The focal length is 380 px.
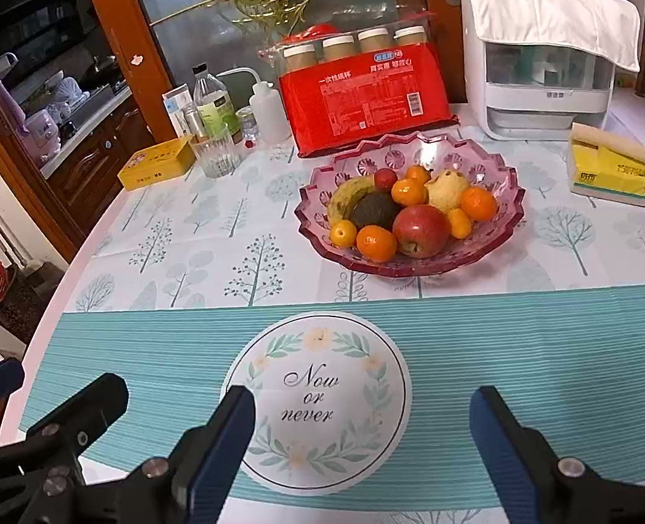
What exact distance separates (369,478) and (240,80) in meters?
0.75

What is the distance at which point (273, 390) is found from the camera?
0.38 metres

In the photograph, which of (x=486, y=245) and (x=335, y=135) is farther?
(x=335, y=135)

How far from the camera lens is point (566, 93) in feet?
1.55

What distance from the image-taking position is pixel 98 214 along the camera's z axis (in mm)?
1514

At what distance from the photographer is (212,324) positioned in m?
0.46

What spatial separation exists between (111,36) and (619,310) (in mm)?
1110

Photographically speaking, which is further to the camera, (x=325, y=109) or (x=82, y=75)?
(x=82, y=75)

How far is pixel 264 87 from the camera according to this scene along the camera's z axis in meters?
0.68

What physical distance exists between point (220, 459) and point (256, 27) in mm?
833

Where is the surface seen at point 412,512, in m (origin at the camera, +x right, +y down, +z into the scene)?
(0.073, 0.213, 0.263)

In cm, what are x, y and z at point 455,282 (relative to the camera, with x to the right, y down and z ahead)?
(15.2, 2.3, 41.4)

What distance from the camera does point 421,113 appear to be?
619mm

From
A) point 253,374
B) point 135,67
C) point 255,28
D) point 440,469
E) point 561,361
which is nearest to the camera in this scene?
point 440,469

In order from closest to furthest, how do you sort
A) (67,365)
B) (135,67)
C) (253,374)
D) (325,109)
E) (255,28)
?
(253,374), (67,365), (325,109), (255,28), (135,67)

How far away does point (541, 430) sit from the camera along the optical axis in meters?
0.28

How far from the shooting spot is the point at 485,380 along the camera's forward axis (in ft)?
1.07

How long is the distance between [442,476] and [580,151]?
0.49m

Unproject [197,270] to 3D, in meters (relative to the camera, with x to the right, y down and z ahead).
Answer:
(-0.186, 0.010, 0.539)

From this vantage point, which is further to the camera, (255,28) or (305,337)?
(255,28)

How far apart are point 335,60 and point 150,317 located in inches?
19.63

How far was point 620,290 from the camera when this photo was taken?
34.3cm

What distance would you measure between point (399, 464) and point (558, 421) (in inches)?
6.16
